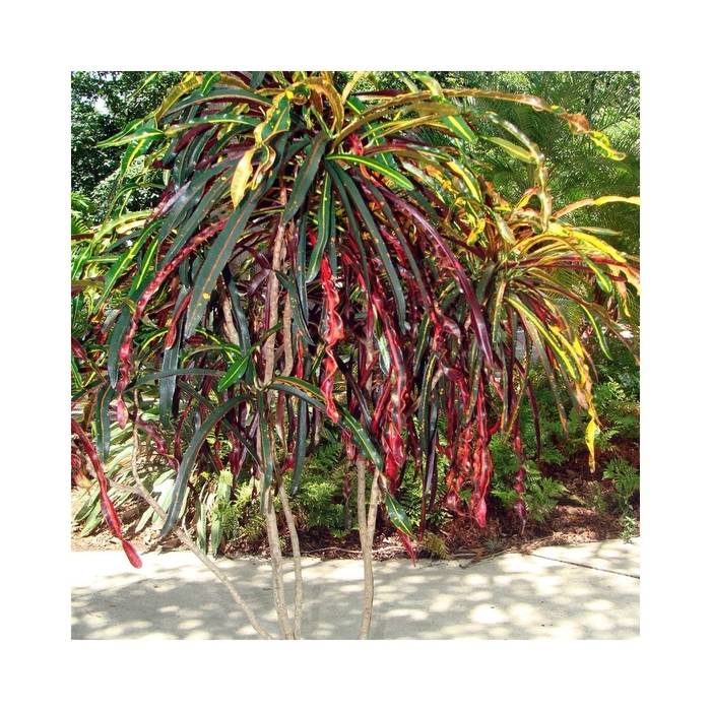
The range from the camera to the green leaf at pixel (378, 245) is 192 cm.
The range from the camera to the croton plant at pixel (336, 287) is 220 cm.
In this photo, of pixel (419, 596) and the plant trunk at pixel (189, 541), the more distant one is pixel (419, 596).
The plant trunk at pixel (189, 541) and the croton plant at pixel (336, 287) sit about 56 cm from each other.
